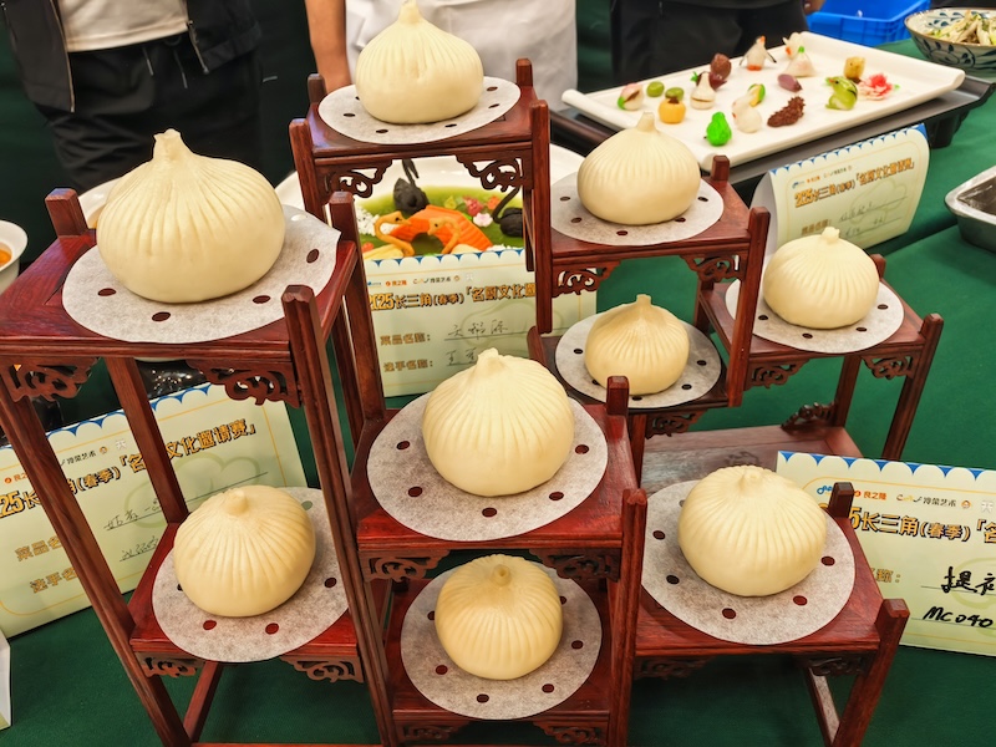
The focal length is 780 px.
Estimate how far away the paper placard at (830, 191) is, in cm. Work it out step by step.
Edge pixels: (751, 206), (929, 151)
Physical size: about 21.1 cm
Size in the image = sqrt((929 - 751)^2 + (206 - 151)^2) = 186 px
Distance = focal length * physical size / size in the image = 780 * 21.1 / 186 = 88.5 cm
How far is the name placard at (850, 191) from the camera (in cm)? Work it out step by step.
Edge pixels: (750, 205), (929, 151)
Physical size: about 21.2 cm
Size in the image = sqrt((929 - 750)^2 + (205 - 151)^2) = 187 px
Distance = focal length * physical size / size in the image = 780 * 21.2 / 187 = 88.4 cm
